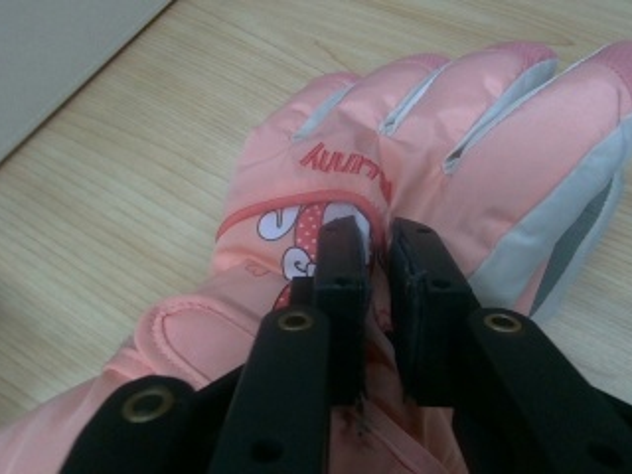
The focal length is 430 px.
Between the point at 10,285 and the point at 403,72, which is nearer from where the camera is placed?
the point at 403,72

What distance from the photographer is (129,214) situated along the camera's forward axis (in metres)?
0.203

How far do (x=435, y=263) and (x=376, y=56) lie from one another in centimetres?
18.1

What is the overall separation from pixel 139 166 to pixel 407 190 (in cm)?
14.9

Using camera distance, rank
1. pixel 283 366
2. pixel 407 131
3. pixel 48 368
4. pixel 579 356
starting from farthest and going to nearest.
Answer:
pixel 48 368, pixel 579 356, pixel 407 131, pixel 283 366

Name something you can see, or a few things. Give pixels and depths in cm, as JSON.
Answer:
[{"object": "pink glove", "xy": [427, 178], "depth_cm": 11.8}]

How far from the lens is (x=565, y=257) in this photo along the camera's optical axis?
0.496ft

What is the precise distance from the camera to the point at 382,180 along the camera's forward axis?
0.116 meters

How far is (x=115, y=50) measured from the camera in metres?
0.247

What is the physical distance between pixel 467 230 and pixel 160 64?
210mm

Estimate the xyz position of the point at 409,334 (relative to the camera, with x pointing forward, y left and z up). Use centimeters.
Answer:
(7.9, -1.7, -1.8)

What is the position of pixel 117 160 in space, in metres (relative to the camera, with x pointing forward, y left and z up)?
(0.217, 0.099, 0.038)

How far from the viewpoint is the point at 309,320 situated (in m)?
0.072

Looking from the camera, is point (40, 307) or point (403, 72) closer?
point (403, 72)

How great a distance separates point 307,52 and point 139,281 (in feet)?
0.491

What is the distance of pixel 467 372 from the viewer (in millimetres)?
69

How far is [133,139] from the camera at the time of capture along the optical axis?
0.731ft

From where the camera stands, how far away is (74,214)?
20.6 cm
